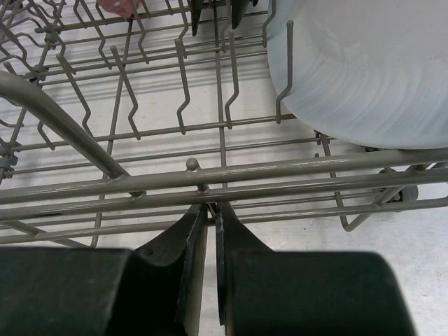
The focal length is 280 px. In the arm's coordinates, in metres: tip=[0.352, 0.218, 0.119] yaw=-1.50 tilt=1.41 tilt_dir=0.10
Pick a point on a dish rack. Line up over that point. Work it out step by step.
Dish rack: at (43, 31)
Where the gripper would land: (212, 202)
Offset right in the picture ≈ -0.259 m
Offset up in the picture ≈ 0.294 m
Picture right, in the arm's axes = (cos(yaw), sin(yaw)) = (cos(-1.50), sin(-1.50)) = (0.071, -0.997)
Picture up, in the arm's axes = (-sin(yaw), cos(yaw)) = (0.997, 0.071)
Move = offset right · picture right + offset up · picture up = -0.259 · (0.071, -0.997) + 0.294 · (0.997, 0.071) = (0.275, 0.279) m
Goal = tip + move = (0.352, 0.218) + (0.275, 0.279) = (0.627, 0.497) m
Length of the move = √(0.275² + 0.279²) = 0.392 m
Lined up already (within 0.02 m)? 0.392 ≥ 0.02, so no
